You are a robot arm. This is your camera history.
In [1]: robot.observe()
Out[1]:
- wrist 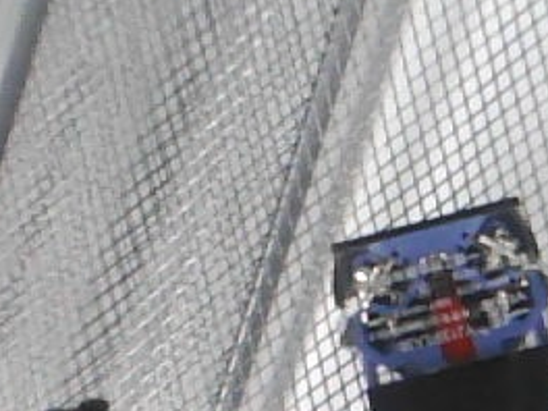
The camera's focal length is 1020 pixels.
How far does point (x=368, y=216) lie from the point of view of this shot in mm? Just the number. 295
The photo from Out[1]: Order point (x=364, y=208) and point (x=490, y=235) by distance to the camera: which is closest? point (x=490, y=235)
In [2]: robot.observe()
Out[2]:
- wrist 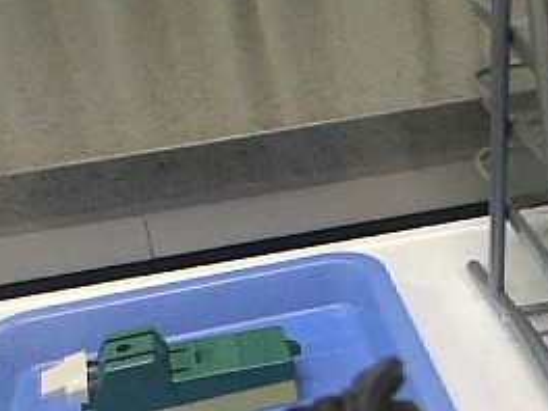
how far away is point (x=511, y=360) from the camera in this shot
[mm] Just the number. 578
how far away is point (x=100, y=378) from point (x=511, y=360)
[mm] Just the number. 231
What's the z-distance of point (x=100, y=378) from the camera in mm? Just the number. 546
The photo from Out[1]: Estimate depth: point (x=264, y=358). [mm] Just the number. 299
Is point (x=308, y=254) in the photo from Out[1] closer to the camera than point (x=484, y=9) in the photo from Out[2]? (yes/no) Yes.
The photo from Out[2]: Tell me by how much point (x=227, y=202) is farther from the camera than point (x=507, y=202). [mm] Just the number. 150
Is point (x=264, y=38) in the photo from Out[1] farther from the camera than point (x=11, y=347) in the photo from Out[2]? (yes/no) No.
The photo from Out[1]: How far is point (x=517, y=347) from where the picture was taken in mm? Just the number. 177
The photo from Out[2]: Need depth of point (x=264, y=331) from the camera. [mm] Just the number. 589
